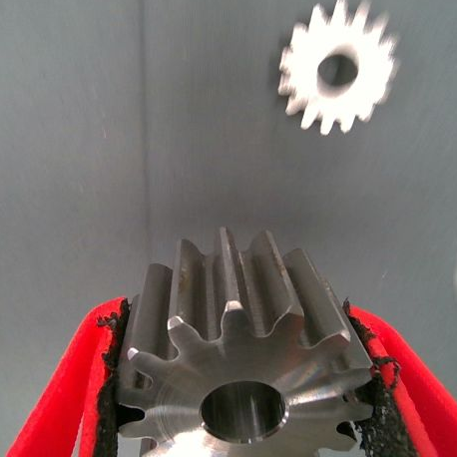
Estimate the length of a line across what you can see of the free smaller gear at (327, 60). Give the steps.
True span ≈ 4.5 cm
Opposite edges: (286, 46), (388, 83)
Apparent span = √((388 - 286)² + (83 - 46)²) = 109 px
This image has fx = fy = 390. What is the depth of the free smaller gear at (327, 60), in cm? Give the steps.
Depth = focal length · true span / apparent span = 390 · 4.5 / 109 = 16.1 cm
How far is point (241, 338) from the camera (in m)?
0.067
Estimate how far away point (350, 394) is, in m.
0.075
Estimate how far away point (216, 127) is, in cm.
17.6
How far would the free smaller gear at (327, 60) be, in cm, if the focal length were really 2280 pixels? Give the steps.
Depth = focal length · true span / apparent span = 2280 · 4.5 / 109 = 94.1 cm
